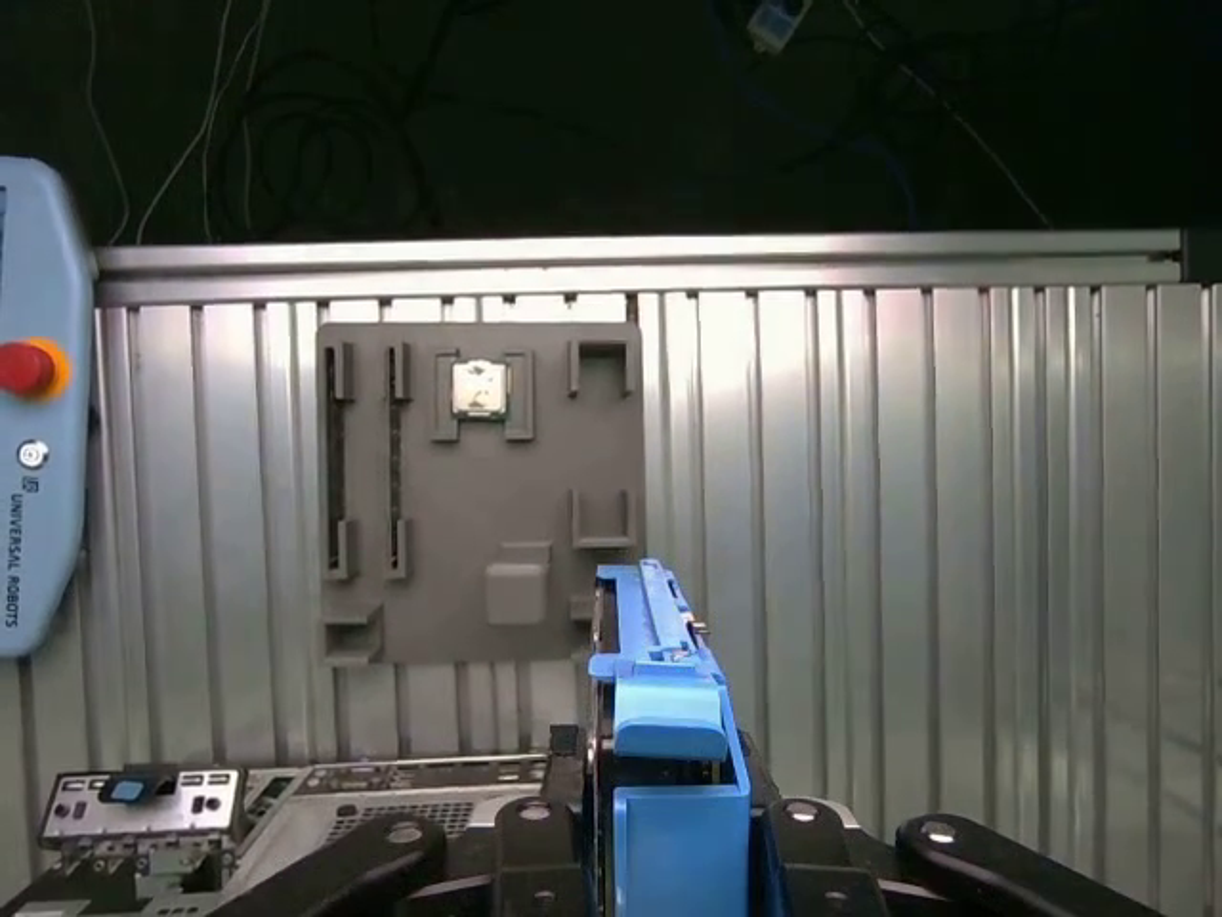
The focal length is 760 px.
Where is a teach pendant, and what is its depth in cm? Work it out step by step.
Location: (27, 476)
Edges: (46, 167), (46, 635)
Apparent size = 635 - 167 = 468 px
True size ≈ 28.0 cm
Depth = focal length × true size / apparent size = 760 × 28.0 / 468 = 45.5 cm
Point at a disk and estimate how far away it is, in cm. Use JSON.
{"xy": [657, 669], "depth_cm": 13.5}
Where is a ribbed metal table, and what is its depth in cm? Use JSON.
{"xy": [917, 514], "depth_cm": 51.3}
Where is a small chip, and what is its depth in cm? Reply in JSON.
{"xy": [476, 390], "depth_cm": 47.2}
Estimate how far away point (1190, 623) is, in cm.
52.7
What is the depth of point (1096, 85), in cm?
137.0
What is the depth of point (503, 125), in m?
1.31
